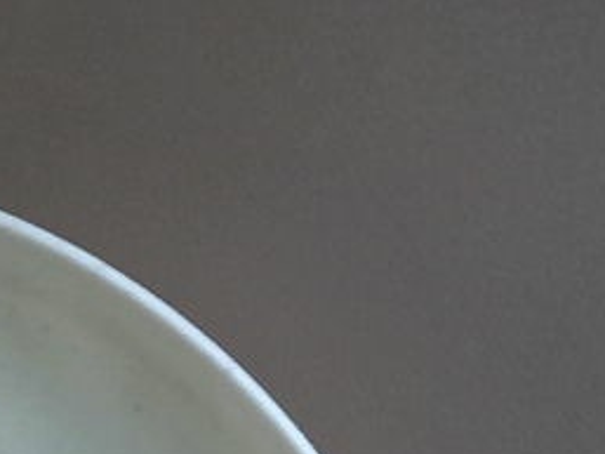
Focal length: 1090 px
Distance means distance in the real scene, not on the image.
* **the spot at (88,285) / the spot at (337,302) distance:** 3.9 cm
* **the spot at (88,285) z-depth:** 14.6 cm
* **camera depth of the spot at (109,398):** 15.3 cm
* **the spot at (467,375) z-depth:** 16.1 cm
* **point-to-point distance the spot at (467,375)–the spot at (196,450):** 4.2 cm
